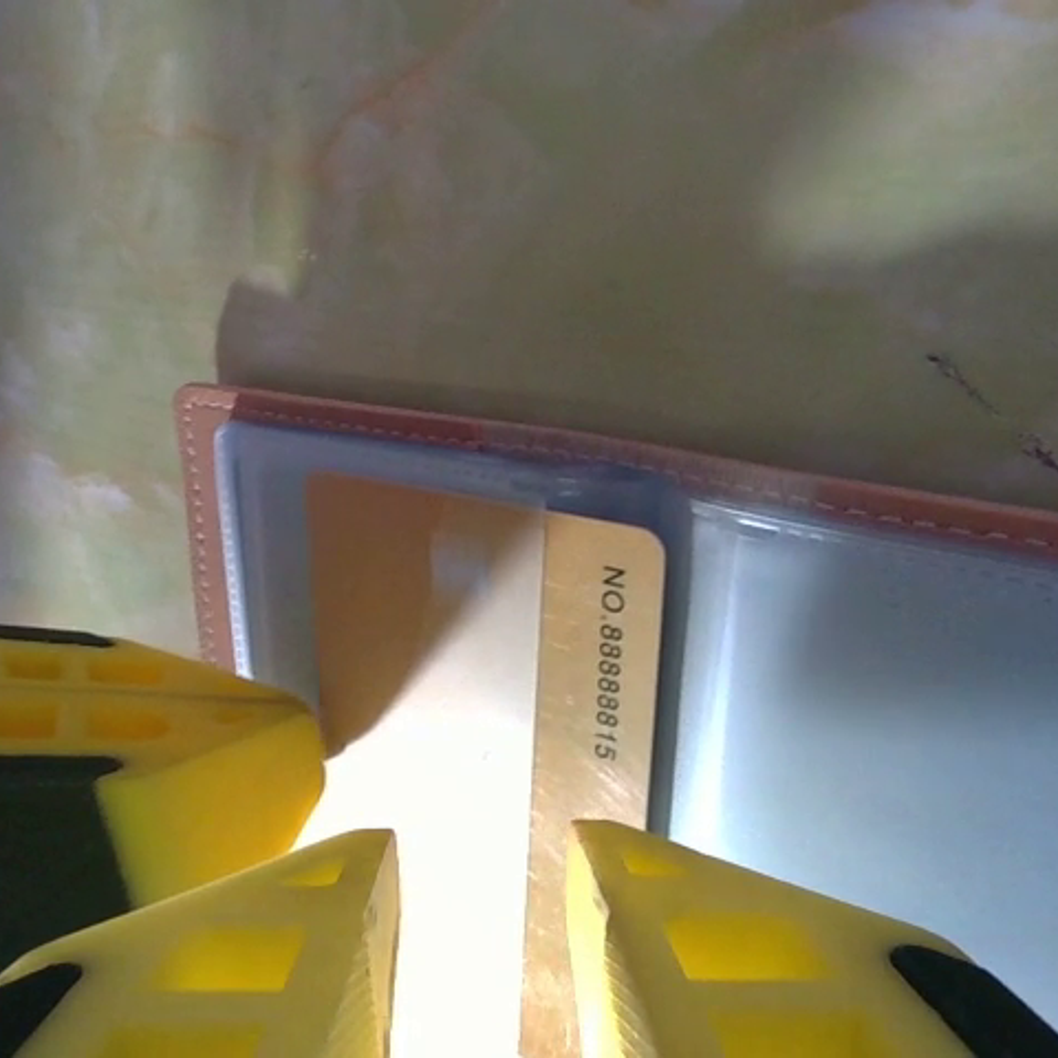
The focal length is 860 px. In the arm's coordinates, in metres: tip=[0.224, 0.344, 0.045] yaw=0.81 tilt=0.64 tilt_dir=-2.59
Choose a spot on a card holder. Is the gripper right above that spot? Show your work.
Card holder: pixel (913, 710)
Going straight down, the gripper lands at: (595, 761)
Gap right in the picture ≈ 0.036 m
Gap up in the picture ≈ 0.017 m
Picture right, in the arm's axes = (cos(yaw), sin(yaw)) = (cos(0.81), sin(0.81)) = (0.689, 0.724)
Picture up, in the arm's axes = (-sin(yaw), cos(yaw)) = (-0.724, 0.689)
Move = gap right × picture right + gap up × picture up = 0.036 × (0.689, 0.724) + 0.017 × (-0.724, 0.689) = (0.012, 0.038) m
Goal = tip + move = (0.224, 0.344) + (0.012, 0.038) = (0.236, 0.382) m
Length of the move = √(0.012² + 0.038²) = 0.040 m
Lined up (within 0.02 m)? 0.040 ≥ 0.02, so no
